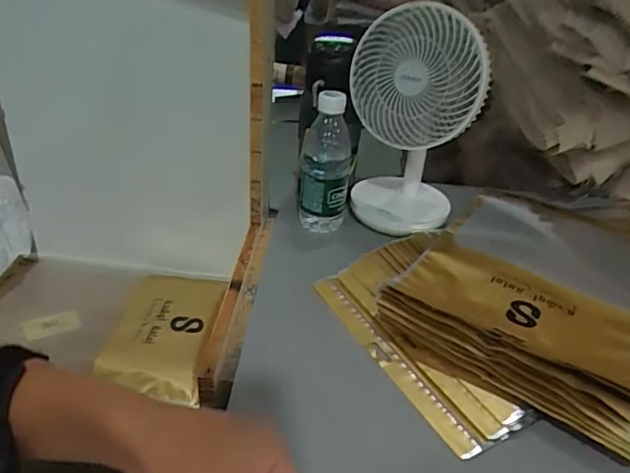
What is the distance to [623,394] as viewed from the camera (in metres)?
0.420

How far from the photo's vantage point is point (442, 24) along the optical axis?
585mm

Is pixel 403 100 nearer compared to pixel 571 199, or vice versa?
pixel 403 100

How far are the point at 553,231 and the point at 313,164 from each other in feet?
1.079

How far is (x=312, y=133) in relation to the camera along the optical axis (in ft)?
2.149

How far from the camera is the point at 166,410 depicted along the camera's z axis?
31.7 cm

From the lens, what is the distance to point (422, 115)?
1.993 feet

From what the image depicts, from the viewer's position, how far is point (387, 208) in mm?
694

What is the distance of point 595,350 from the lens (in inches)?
19.26

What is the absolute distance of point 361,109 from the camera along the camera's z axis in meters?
0.654

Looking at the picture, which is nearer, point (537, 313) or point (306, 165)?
point (537, 313)

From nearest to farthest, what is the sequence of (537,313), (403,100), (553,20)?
(537,313) → (403,100) → (553,20)

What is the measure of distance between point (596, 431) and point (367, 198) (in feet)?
1.324

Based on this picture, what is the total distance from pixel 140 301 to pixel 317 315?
259mm

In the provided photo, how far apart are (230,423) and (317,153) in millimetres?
418

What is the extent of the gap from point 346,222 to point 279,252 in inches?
3.87

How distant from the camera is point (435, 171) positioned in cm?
125.9

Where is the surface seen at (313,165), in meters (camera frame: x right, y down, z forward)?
(-0.002, -0.087, 0.644)

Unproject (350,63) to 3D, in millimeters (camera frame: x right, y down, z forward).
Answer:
(44, -211, 639)

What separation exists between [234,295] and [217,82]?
324 mm

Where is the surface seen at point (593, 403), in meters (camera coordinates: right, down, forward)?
(0.223, 0.133, 0.418)

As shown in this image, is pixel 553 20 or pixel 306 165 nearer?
pixel 306 165

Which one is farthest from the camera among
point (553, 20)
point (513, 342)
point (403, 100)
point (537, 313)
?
point (553, 20)
